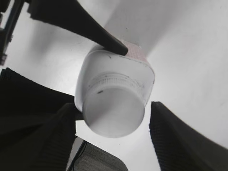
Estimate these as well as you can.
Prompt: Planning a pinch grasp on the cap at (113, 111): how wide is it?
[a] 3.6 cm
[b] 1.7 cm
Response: a

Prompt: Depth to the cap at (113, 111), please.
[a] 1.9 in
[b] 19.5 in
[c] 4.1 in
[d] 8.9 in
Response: c

